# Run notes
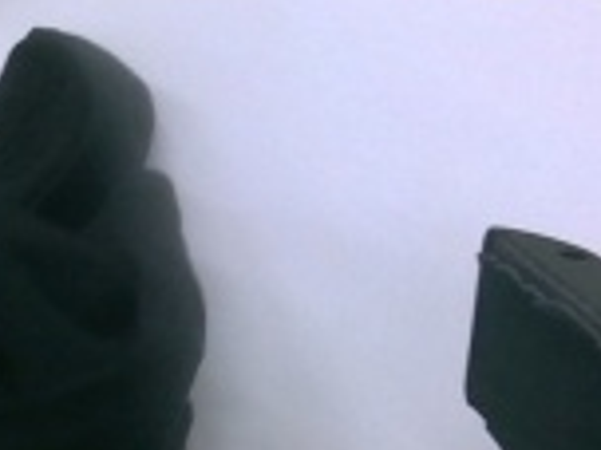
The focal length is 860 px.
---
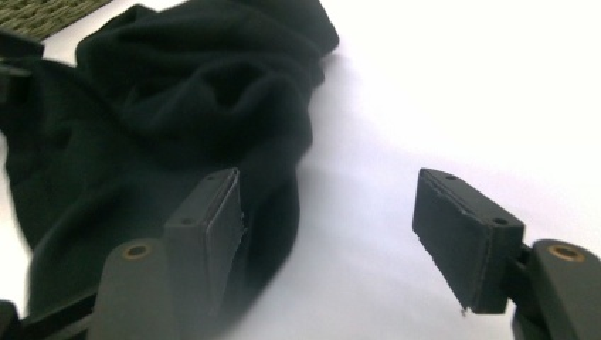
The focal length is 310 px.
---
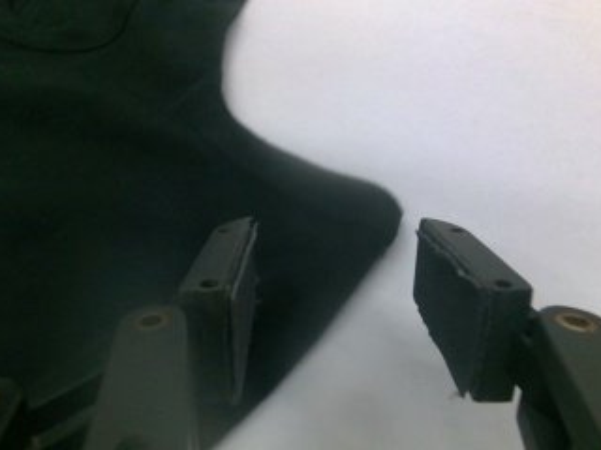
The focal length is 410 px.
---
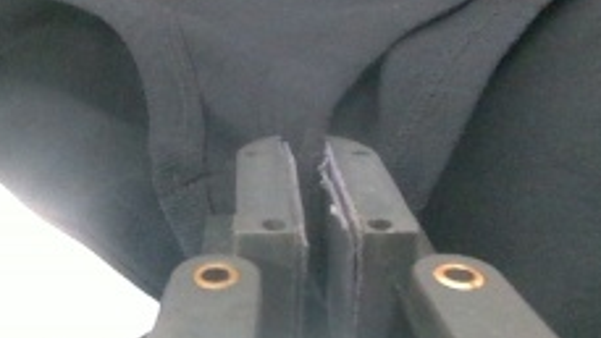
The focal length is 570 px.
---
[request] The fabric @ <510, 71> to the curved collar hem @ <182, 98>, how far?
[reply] 0.110 m
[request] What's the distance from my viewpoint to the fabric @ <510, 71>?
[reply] 0.198 m
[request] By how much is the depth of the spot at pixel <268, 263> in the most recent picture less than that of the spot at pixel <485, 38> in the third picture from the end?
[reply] 0.169 m
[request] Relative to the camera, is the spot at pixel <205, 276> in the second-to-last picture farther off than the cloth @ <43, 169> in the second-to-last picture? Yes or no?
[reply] No
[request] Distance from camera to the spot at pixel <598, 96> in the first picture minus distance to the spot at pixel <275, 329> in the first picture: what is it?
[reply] 0.068 m
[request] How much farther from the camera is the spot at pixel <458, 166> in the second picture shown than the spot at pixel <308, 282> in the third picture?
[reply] 0.034 m
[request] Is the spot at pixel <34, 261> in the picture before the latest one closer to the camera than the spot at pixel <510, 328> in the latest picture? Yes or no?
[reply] No
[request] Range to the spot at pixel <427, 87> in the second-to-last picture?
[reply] 0.190 m
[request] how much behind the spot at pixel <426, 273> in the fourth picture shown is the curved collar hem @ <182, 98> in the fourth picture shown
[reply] 0.110 m
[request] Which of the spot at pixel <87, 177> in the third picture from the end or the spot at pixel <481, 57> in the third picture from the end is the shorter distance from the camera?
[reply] The spot at pixel <87, 177> in the third picture from the end
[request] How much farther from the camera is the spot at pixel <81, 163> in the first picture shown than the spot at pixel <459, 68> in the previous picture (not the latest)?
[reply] 0.040 m
